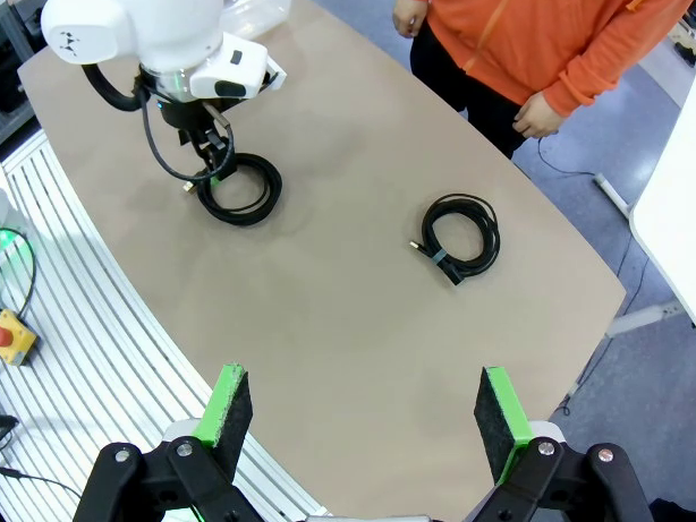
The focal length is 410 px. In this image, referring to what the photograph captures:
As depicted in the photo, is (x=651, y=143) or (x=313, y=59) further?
(x=651, y=143)

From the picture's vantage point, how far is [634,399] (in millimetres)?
1477

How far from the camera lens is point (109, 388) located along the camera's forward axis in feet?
1.973

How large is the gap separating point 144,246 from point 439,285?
1.412 ft

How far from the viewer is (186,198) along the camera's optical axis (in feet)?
1.889

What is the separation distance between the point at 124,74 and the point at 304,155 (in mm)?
406

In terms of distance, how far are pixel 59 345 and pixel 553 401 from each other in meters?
0.843

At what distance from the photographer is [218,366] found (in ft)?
1.659

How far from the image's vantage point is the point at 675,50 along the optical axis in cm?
259.8

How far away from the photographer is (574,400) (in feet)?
4.748

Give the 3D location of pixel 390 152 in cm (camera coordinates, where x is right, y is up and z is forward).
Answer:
(6.8, 17.5, 64.4)

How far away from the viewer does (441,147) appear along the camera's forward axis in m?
0.661

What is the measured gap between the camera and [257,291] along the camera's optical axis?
54.5cm

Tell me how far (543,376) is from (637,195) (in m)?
1.947

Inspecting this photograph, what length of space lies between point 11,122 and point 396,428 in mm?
2061

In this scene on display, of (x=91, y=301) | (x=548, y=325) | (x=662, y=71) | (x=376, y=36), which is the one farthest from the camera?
(x=662, y=71)

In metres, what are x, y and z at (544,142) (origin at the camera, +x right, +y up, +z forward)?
(1.007, 0.615, 1.885)

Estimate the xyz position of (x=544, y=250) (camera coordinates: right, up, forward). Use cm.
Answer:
(32.3, 1.8, 62.3)

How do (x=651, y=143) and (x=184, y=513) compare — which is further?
(x=651, y=143)

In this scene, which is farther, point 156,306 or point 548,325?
point 548,325

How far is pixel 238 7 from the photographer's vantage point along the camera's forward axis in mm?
575

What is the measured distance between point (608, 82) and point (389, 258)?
536 mm

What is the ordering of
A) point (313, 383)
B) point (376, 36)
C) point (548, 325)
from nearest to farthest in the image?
1. point (313, 383)
2. point (548, 325)
3. point (376, 36)
